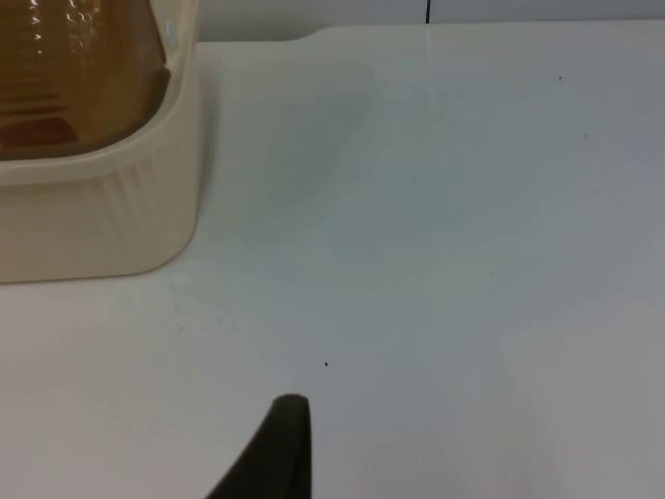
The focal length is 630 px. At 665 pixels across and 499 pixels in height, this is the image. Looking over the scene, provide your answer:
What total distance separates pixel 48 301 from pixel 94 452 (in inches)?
5.48

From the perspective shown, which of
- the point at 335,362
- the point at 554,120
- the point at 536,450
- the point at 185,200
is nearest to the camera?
the point at 536,450

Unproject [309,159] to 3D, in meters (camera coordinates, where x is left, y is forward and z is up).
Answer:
(0.020, 0.586, 0.100)

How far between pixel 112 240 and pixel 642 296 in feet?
1.278

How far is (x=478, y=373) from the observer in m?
0.432

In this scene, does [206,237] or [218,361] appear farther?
[206,237]

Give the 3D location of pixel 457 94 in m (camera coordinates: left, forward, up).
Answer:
(-0.128, 0.644, 0.176)

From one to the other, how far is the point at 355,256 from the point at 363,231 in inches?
1.13

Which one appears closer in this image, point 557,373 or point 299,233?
point 557,373

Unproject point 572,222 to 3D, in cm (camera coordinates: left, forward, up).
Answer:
(-19.6, 52.0, 3.7)

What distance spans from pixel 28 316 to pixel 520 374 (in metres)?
0.359

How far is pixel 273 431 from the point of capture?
0.322 feet

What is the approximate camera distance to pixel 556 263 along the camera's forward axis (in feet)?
1.617

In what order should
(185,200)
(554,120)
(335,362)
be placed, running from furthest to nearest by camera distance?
(554,120)
(185,200)
(335,362)

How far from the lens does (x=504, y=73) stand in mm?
666

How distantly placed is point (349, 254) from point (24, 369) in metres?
0.251

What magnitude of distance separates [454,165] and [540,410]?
0.245m

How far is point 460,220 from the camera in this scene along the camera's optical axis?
527mm

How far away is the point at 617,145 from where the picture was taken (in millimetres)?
583

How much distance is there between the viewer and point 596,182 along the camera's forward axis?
21.68 inches

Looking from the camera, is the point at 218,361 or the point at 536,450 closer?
the point at 536,450

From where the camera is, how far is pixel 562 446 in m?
0.396

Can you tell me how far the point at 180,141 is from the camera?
453 millimetres
